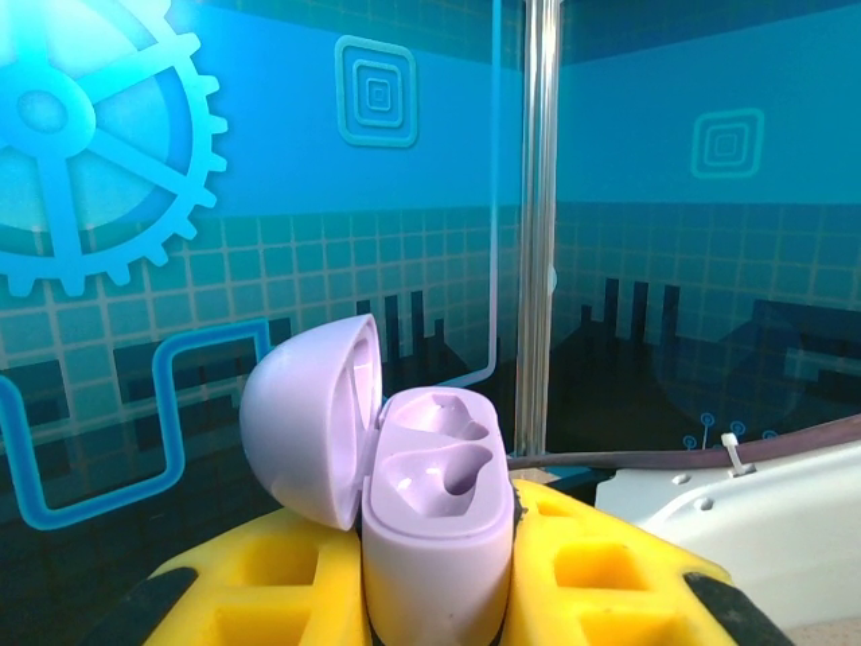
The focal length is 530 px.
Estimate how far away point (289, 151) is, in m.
0.552
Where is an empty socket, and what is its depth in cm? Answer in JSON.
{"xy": [451, 471], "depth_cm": 7.6}
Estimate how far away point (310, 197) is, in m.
0.575
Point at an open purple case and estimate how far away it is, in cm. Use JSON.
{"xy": [428, 552], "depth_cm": 5.9}
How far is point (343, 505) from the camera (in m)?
0.065
